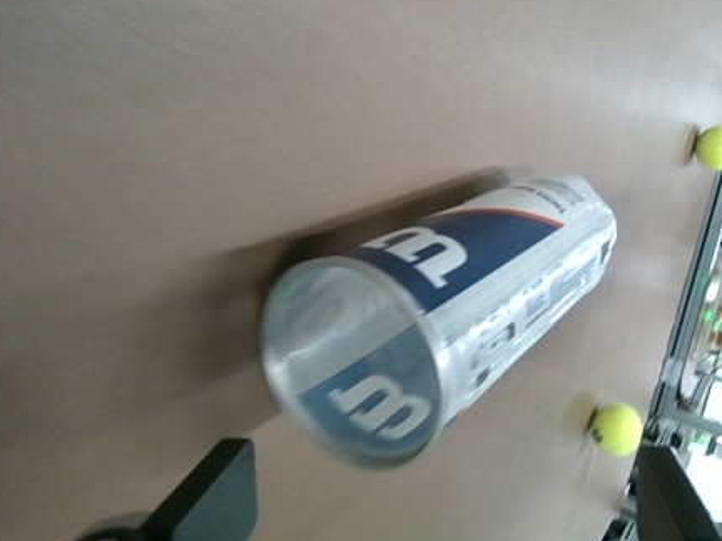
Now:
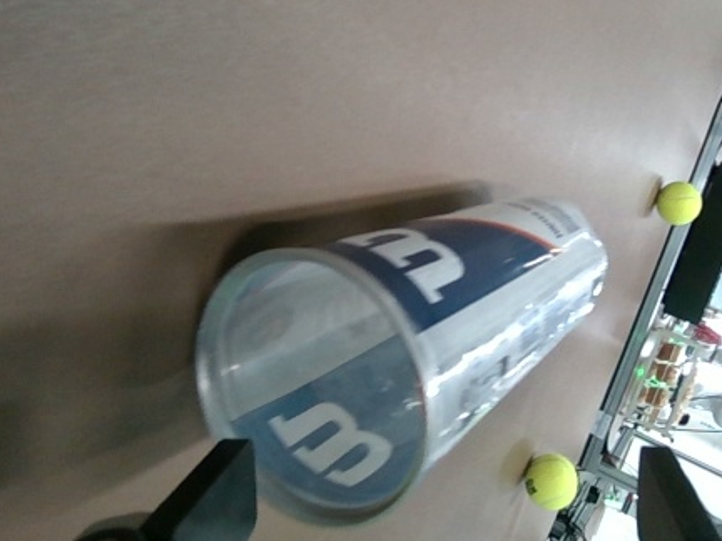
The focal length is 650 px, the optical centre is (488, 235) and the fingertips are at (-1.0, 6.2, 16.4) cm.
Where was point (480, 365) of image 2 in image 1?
[487, 333]
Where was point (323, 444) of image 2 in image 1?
[374, 408]
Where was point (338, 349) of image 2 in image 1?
[383, 328]
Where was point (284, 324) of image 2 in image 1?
[335, 313]
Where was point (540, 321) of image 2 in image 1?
[545, 289]
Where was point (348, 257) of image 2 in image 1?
[366, 260]
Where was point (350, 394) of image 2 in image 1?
[394, 366]
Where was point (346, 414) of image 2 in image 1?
[393, 382]
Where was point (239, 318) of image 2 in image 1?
[296, 313]
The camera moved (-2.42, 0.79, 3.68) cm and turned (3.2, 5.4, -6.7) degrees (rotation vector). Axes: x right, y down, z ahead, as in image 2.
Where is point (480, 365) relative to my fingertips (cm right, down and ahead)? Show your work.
In image 1: (487, 333)
Lens distortion: small
Corrected for the turn = (487, 333) rotated by (-3.2, -5.4, 6.7) degrees = (412, 367)
Shift in x = 412 - 480 = -68 px
Pixels from centre = 412 - 488 = -76 px
Depth = (focal length × move right - pixels from centre × move ahead) / shift = (650 × (-2.42) - (-76) × 3.68) / (-68) = (-1573 - (-279.68)) / (-68) = -1293.32 / (-68) = 19.0 cm
Right of the camera = (x - centre x) × depth / focal length = (480 - 488) × 19.0 / 650 = -0.2 cm
Down from the camera = (y - centre y) × depth / focal length = (365 - 235) × 19.0 / 650 = 3.8 cm
Offset = (right, down, depth) - fingertips = (-0.2, 3.8, 19.0) - (-1.0, 6.2, 16.4) = (0.8, -2.4, 2.6) cm
Would the fingertips close on that exact spot? no
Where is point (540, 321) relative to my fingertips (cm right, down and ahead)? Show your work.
In image 1: (545, 289)
Lens distortion: small
Corrected for the turn = (545, 289) rotated by (-3.2, -5.4, 6.7) degrees = (475, 328)
Shift in x = 475 - 540 = -65 px
Pixels from centre = 475 - 488 = -13 px
Depth = (focal length × move right - pixels from centre × move ahead) / shift = (650 × (-2.42) - (-13) × 3.68) / (-65) = (-1573 - (-47.84)) / (-65) = -1525.16 / (-65) = 23.5 cm
Right of the camera = (x - centre x) × depth / focal length = (540 - 488) × 23.5 / 650 = 1.9 cm
Down from the camera = (y - centre y) × depth / focal length = (321 - 235) × 23.5 / 650 = 3.1 cm
Offset = (right, down, depth) - fingertips = (1.9, 3.1, 23.5) - (-1.0, 6.2, 16.4) = (2.9, -3.1, 7.1) cm
Would the fingertips close on that exact spot? no
